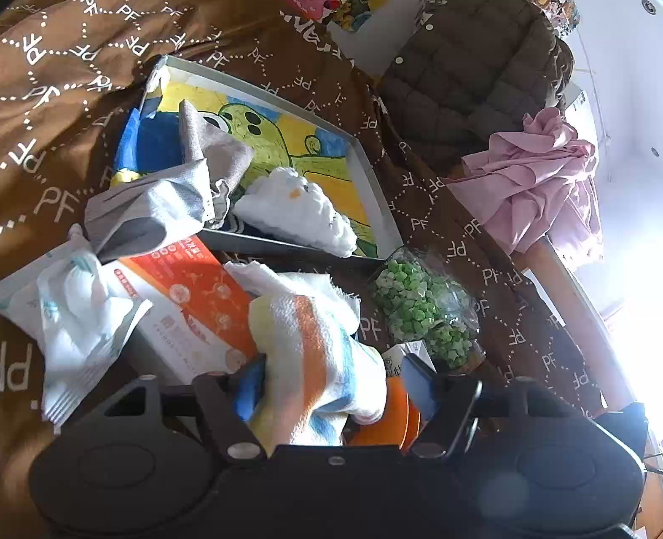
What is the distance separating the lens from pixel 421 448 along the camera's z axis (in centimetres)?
5.9

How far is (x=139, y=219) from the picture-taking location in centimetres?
13.7

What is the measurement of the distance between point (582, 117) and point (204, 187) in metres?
1.920

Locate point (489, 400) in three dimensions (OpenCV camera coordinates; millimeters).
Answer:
(48, 39, 81)

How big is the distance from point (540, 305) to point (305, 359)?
455 mm

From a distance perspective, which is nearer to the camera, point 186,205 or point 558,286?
point 186,205

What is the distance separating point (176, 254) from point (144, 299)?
4.1 cm

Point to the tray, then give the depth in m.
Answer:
(364, 164), 0.511 m

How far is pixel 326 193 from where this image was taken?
1.450ft

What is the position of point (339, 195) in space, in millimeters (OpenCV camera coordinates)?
(12, -110, 460)

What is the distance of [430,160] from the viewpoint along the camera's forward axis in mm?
721

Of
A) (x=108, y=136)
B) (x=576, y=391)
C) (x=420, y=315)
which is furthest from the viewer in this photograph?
(x=576, y=391)

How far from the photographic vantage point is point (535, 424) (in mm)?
60

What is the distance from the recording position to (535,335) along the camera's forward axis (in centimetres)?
41.3

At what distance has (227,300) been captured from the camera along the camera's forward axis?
7.30 inches

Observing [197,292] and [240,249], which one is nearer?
[197,292]

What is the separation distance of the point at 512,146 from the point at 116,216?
2.343 feet

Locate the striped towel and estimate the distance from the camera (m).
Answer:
[308, 352], 0.132 m

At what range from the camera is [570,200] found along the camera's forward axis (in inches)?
20.74
